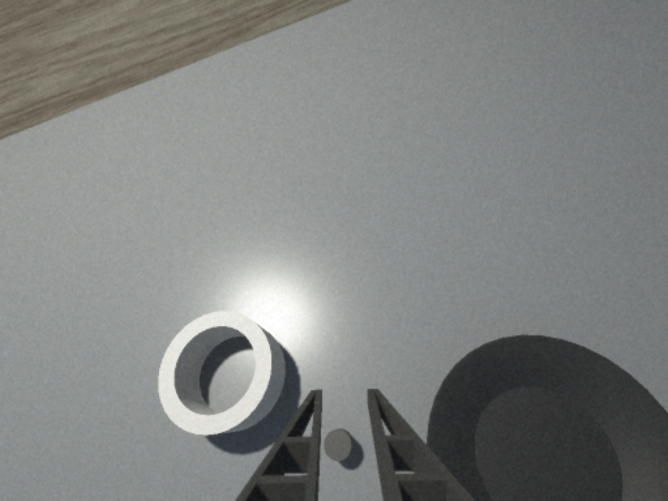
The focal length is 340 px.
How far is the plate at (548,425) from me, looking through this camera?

29.0 cm

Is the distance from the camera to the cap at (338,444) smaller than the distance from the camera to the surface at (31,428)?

Yep

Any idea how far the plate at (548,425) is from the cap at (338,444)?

18.1 cm

